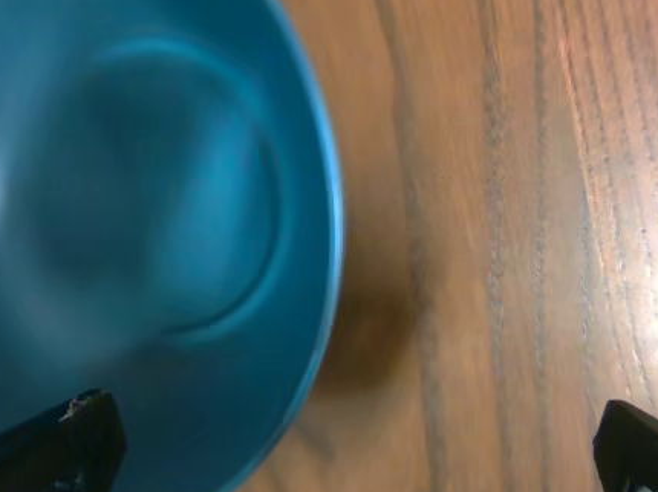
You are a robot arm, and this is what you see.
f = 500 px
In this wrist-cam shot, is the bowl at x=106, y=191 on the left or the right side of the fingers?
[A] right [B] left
[B] left
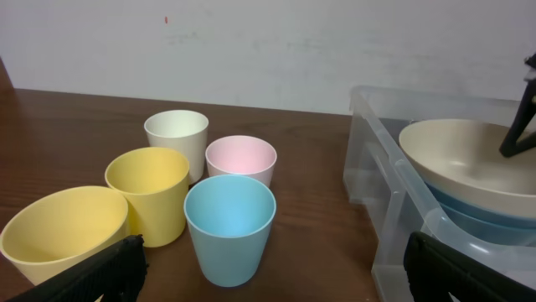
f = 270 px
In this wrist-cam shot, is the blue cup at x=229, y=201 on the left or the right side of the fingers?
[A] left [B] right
[A] left
